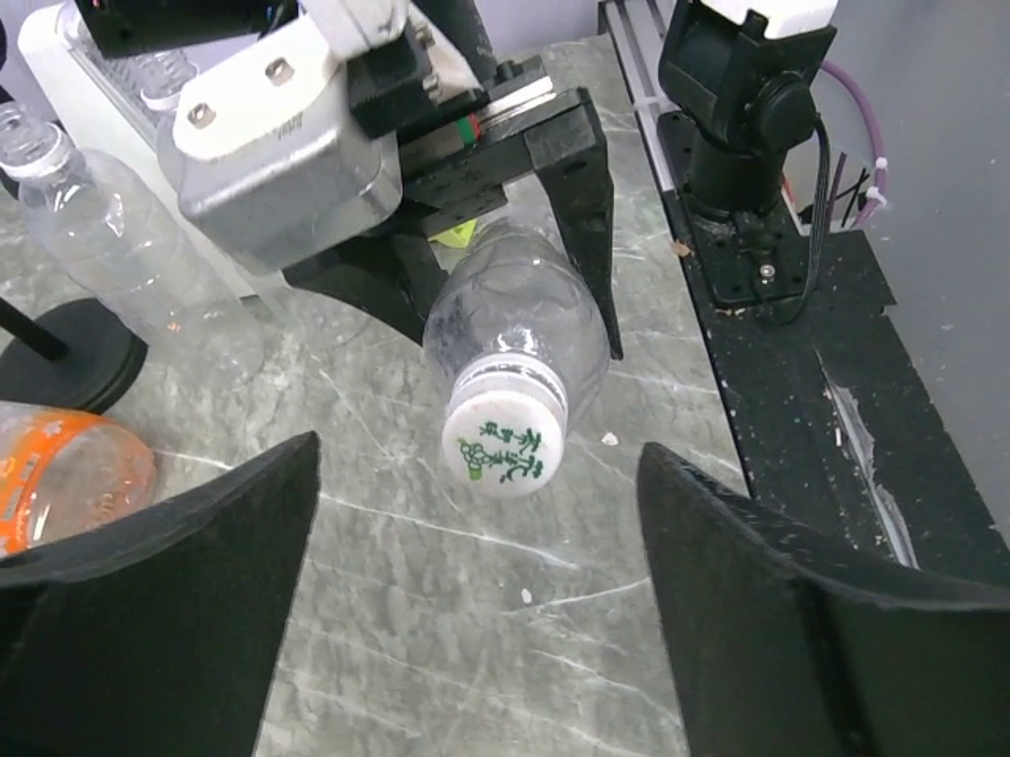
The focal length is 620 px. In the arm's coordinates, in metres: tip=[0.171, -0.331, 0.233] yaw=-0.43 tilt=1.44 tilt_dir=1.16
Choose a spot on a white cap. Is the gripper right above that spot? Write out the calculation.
White cap: pixel (505, 440)
Where the gripper would land: (478, 455)
Gap right in the picture ~ 0.008 m
Gap up in the picture ~ 0.002 m
Picture right, in the arm's axes = (cos(yaw), sin(yaw)) = (cos(-0.43), sin(-0.43)) = (0.909, -0.417)
Picture up, in the arm's axes = (-sin(yaw), cos(yaw)) = (0.417, 0.909)
Move = gap right * picture right + gap up * picture up = 0.008 * (0.909, -0.417) + 0.002 * (0.417, 0.909) = (0.008, -0.002) m
Goal = tip + move = (0.171, -0.331) + (0.008, -0.002) = (0.179, -0.333) m
Length of the move = sqrt(0.008**2 + (-0.002)**2) = 0.008 m
Lined up (within 0.02 m)? 0.008 < 0.02, so yes
